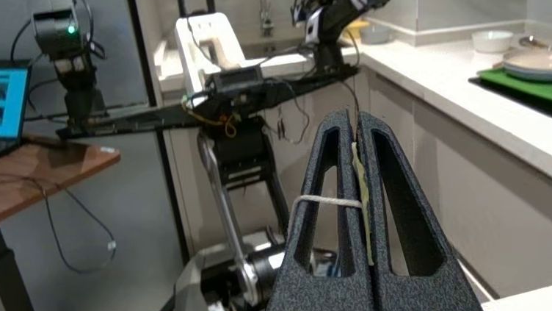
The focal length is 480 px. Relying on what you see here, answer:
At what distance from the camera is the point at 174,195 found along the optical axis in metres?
1.69

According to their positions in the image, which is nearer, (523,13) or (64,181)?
(64,181)

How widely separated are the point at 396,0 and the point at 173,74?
814 mm

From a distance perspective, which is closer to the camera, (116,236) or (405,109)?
(405,109)

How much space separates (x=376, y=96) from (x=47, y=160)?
99.3cm

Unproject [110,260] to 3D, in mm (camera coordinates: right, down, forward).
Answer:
(-574, 369, 1722)

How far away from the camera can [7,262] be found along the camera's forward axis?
1.23 metres

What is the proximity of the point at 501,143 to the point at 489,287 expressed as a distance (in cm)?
37.2

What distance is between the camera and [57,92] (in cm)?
142.8

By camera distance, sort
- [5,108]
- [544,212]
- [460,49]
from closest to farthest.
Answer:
[544,212] < [5,108] < [460,49]

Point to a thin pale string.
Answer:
[322, 200]

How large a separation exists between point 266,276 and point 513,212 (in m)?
0.59

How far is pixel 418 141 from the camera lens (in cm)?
130.1

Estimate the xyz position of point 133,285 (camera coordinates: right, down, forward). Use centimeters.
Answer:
(-51.4, 47.4, 178.0)

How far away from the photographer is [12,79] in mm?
1251

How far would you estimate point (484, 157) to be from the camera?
3.198ft

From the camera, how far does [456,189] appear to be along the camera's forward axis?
44.08 inches

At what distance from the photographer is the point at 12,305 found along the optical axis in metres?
1.27
